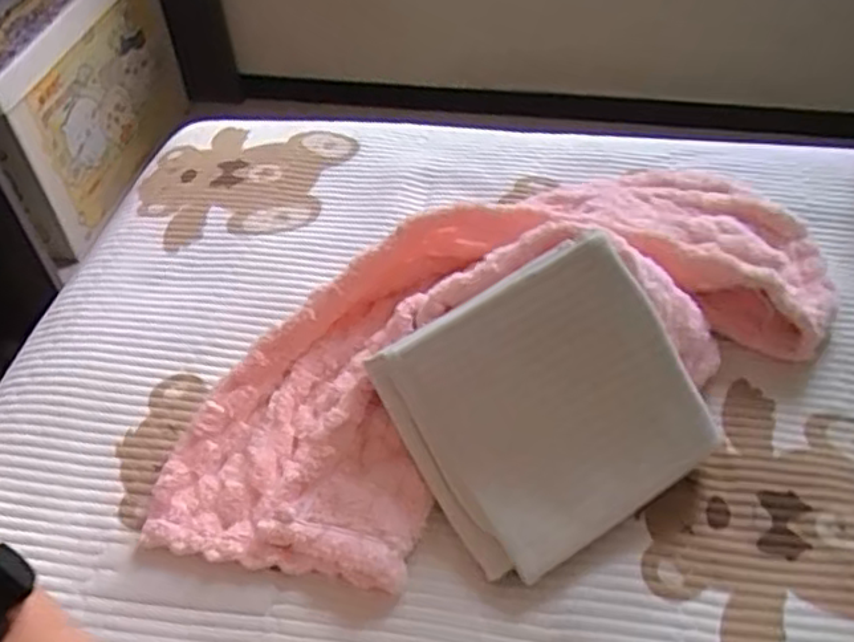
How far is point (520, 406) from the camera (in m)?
0.538
